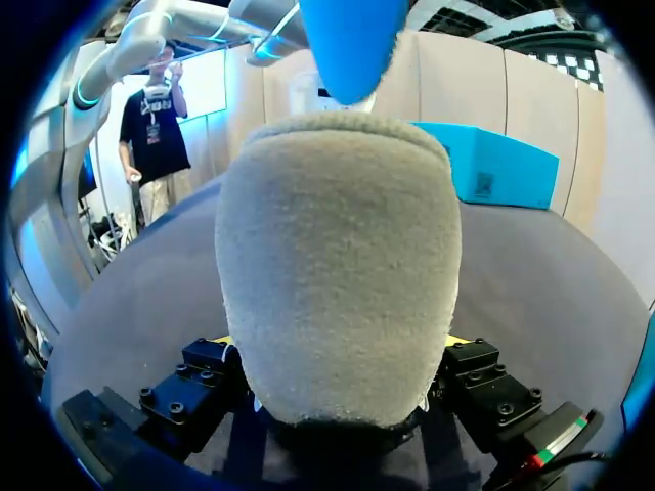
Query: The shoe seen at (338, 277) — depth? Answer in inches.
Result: 1.8 in
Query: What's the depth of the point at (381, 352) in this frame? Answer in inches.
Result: 1.9 in
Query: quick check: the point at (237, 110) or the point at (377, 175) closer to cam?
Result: the point at (377, 175)
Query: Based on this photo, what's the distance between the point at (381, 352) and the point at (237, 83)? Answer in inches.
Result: 85.8 in
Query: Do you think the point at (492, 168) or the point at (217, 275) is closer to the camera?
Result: the point at (217, 275)
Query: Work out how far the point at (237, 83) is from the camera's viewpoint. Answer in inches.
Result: 51.4 in
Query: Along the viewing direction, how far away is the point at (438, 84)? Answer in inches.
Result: 48.7 in
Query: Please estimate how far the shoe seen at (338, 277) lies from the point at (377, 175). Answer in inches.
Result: 0.9 in
